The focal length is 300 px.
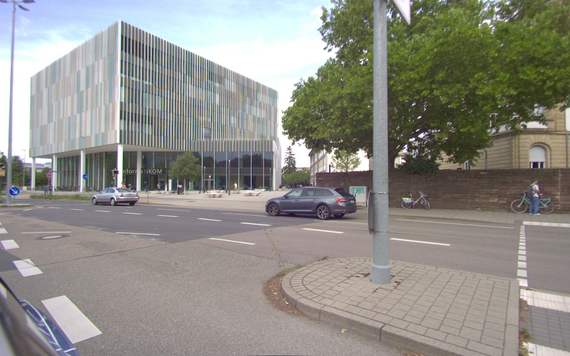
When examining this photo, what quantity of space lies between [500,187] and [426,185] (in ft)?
11.9

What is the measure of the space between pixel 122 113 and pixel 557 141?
5590 cm

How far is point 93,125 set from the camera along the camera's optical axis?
53411 millimetres

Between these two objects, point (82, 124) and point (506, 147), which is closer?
point (506, 147)

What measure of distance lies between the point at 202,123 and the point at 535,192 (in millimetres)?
57646

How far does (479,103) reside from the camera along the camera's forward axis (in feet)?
44.3

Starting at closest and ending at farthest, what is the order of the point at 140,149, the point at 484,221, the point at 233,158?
1. the point at 484,221
2. the point at 140,149
3. the point at 233,158

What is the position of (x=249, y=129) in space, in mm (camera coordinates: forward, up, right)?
(75052, 11639, -7983)

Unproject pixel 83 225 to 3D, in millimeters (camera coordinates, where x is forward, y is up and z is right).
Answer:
(10899, -1743, -7234)

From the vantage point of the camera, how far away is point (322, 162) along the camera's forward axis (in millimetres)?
61765

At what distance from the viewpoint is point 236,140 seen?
71.1 meters

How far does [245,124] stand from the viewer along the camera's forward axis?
73775 mm

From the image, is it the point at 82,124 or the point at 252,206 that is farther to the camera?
the point at 82,124

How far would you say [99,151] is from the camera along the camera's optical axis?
57.3m

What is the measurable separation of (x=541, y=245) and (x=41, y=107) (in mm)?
90593

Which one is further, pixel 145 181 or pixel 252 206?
pixel 145 181

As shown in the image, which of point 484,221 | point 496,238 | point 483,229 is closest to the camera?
point 496,238

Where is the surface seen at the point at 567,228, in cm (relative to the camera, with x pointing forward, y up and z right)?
(1108, -186, 1073)

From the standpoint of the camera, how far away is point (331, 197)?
13090 mm

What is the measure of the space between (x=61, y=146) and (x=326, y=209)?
69.3 m

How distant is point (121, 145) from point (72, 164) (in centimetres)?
3205

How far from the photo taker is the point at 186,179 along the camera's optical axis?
1582 inches

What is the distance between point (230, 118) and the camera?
69.9 metres
